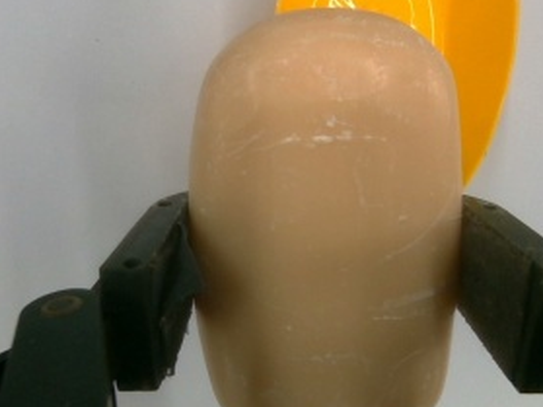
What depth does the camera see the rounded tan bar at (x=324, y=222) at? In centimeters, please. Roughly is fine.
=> It's 8 centimeters away.
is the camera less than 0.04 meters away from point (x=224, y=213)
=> Nope.
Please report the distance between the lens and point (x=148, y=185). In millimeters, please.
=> Roughly 187 millimeters from the viewpoint.
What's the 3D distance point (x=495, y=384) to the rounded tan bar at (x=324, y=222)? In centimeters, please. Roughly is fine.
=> Somewhere around 21 centimeters.
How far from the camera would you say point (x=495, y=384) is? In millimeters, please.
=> Somewhere near 228 millimeters.
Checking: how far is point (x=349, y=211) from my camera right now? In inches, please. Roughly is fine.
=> It's roughly 3 inches from the lens.
